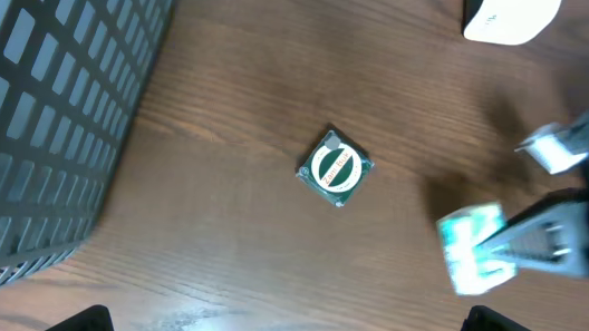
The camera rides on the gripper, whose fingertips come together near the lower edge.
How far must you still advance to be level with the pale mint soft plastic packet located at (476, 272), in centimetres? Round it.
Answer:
About 21 centimetres.
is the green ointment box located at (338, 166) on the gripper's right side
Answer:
Yes.
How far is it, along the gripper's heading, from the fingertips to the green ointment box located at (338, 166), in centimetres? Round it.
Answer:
About 31 centimetres.
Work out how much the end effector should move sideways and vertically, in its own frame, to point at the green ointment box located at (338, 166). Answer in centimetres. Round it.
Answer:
6 centimetres right, then 7 centimetres down.
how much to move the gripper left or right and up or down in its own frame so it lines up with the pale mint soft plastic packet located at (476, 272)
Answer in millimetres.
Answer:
184 millimetres right, then 142 millimetres down.
